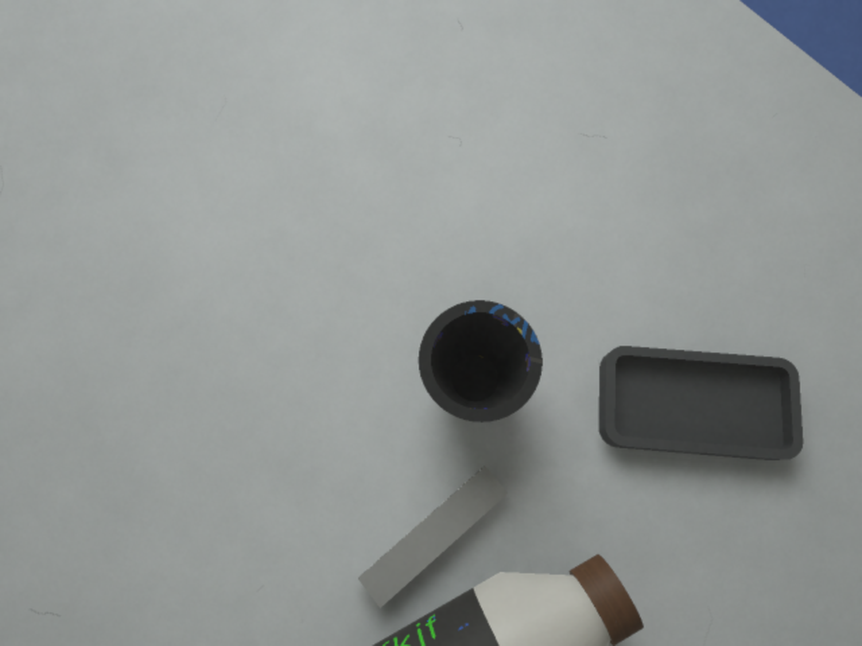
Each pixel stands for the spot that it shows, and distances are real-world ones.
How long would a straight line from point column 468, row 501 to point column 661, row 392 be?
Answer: 4.0 in
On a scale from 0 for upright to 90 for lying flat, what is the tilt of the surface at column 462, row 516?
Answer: 90 deg
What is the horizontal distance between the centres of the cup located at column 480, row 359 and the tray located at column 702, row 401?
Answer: 3.9 in
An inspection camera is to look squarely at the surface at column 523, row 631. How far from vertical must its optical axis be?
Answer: 24 deg
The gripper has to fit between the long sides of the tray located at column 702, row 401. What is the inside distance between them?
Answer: 1.4 in
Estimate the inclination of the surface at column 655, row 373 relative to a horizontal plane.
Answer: 0 deg
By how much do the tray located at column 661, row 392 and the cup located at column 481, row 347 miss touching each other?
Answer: 1.5 in
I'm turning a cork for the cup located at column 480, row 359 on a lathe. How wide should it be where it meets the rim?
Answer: 1.5 in
